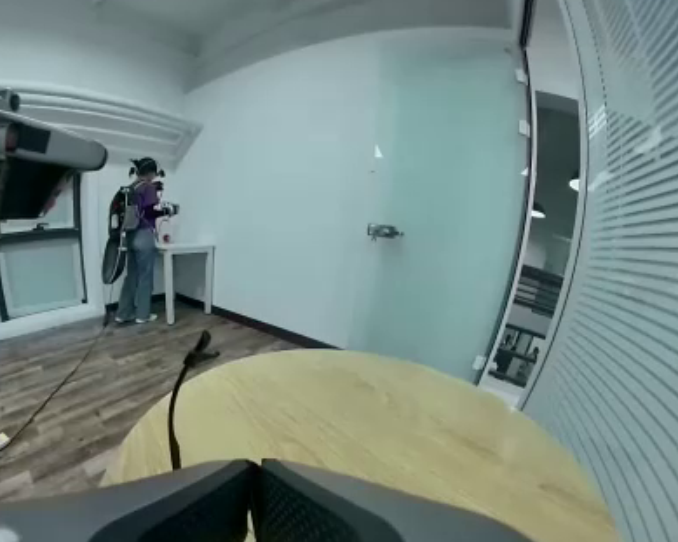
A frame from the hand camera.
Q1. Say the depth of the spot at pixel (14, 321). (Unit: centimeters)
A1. 121.5

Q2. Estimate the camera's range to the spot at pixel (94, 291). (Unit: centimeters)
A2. 195.2

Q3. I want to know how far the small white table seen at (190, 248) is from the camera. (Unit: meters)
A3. 2.148

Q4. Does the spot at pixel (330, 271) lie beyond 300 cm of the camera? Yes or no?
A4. no

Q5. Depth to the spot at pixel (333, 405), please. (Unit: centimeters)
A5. 33.1

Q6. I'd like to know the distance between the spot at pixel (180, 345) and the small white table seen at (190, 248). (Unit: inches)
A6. 36.4

